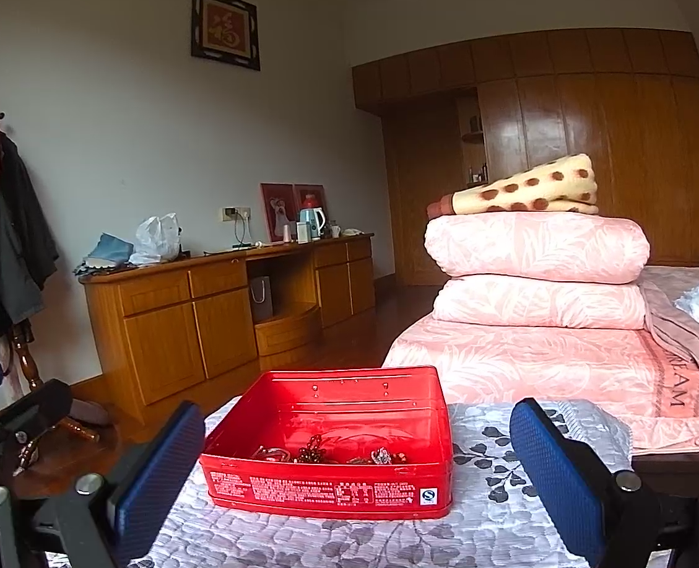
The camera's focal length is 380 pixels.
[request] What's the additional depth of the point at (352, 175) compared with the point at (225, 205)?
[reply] 133 centimeters
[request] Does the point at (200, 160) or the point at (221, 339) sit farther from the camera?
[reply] the point at (200, 160)
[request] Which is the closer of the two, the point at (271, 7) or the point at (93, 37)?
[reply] the point at (93, 37)
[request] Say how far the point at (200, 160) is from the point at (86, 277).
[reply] 115 centimeters
